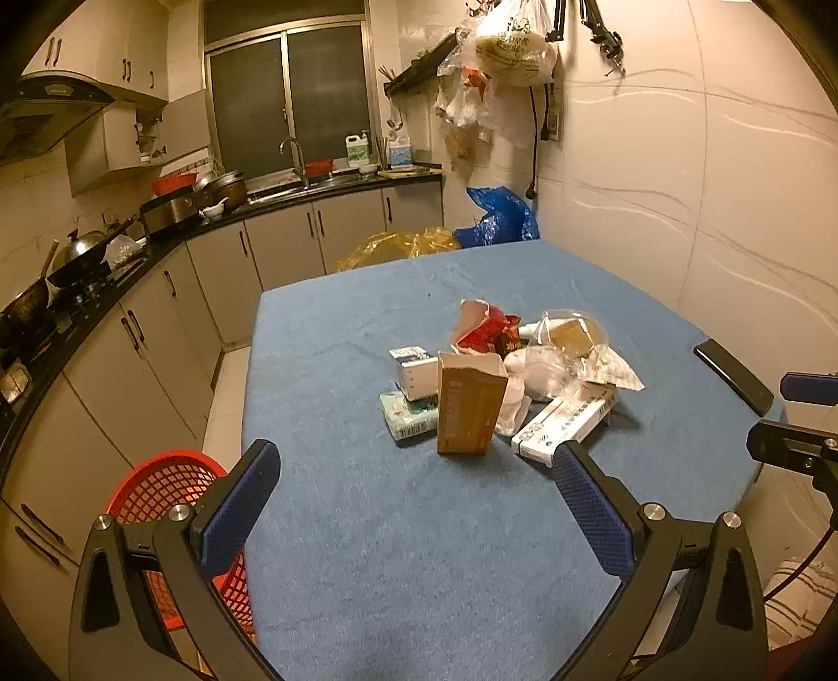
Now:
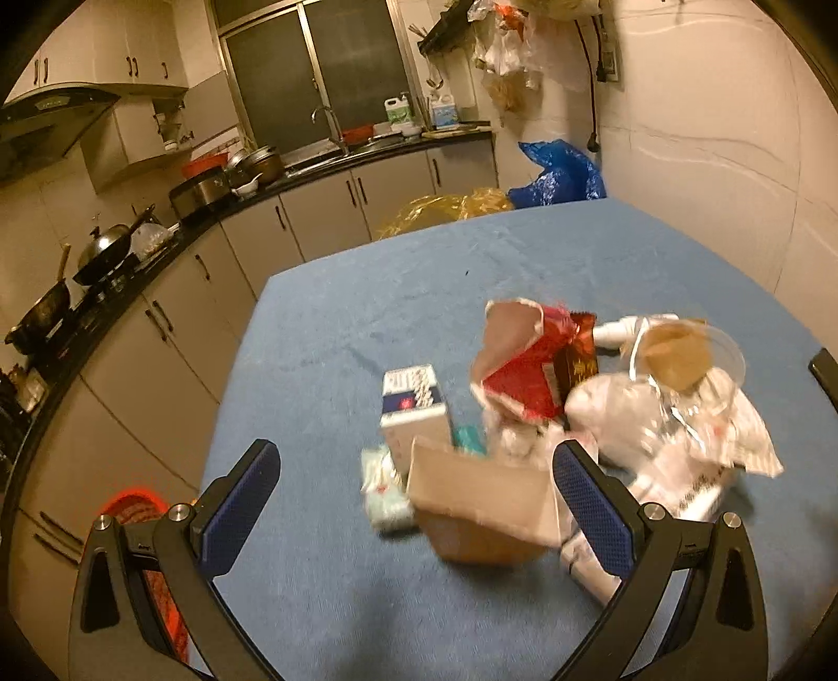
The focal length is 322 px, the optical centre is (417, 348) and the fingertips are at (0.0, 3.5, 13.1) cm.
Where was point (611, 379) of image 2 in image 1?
[529, 348]
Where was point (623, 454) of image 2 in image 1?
[541, 386]
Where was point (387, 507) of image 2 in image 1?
[404, 420]
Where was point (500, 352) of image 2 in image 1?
[466, 328]
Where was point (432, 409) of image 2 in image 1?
[430, 359]
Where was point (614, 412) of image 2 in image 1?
[531, 362]
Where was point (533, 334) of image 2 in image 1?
[484, 317]
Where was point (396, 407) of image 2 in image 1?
[408, 361]
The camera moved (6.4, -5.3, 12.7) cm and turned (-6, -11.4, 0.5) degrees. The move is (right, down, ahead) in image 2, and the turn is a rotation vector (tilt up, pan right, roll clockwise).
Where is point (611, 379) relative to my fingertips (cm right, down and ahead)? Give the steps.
Match in image 1: (529, 348)
Lens distortion: too large to triangulate
Depth ≈ 16.7 cm
Right of the camera ≈ 11.6 cm
Down from the camera ≈ 1.9 cm
From the fingertips = (right, down, depth) - fingertips = (11.6, 1.9, 16.7) - (0.0, 3.5, 13.1) = (11.6, -1.6, 3.6) cm
Between the fingers? no
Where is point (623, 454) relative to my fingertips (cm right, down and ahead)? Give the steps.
Match in image 1: (541, 386)
Lens distortion: too large to triangulate
Depth ≈ 15.1 cm
Right of the camera ≈ 11.9 cm
Down from the camera ≈ 6.2 cm
From the fingertips = (right, down, depth) - fingertips = (11.9, 6.2, 15.1) - (0.0, 3.5, 13.1) = (11.9, 2.7, 2.0) cm
Between the fingers? no
